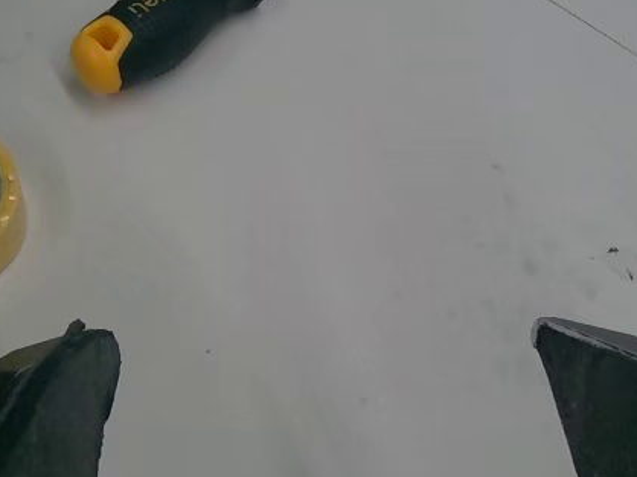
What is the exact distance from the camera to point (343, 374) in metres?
0.195

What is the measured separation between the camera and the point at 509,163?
25.7cm

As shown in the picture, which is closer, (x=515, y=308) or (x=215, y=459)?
(x=215, y=459)

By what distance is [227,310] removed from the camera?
19.6cm

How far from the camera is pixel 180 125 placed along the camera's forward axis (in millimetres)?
226

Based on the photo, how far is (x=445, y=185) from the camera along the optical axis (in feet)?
0.799

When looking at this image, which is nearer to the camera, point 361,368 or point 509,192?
point 361,368

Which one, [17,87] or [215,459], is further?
[17,87]

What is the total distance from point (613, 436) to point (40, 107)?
8.20 inches

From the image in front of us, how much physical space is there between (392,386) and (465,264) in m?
0.059

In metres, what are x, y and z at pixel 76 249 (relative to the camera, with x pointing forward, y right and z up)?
(0.194, -0.080, -0.003)

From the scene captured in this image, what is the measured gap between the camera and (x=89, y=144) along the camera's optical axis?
0.213 metres

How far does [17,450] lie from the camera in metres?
0.061

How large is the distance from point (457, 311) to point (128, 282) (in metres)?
0.116

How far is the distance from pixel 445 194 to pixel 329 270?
62 mm

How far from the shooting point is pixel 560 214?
0.827 feet

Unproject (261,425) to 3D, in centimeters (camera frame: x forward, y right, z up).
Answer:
(18.0, -1.8, -5.8)

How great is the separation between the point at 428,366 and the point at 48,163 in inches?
5.88

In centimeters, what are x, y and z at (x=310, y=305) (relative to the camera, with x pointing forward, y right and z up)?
(20.4, -0.3, -2.3)

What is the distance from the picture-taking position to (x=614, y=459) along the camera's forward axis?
0.259 feet
